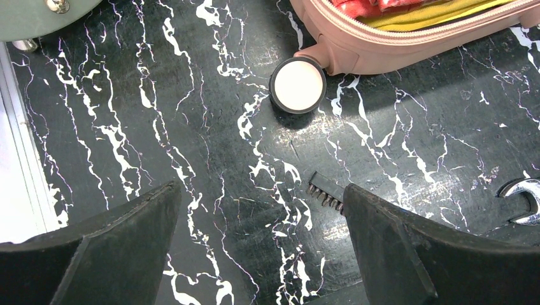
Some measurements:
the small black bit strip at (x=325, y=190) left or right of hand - Right.
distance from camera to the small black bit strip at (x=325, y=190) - 29 cm.
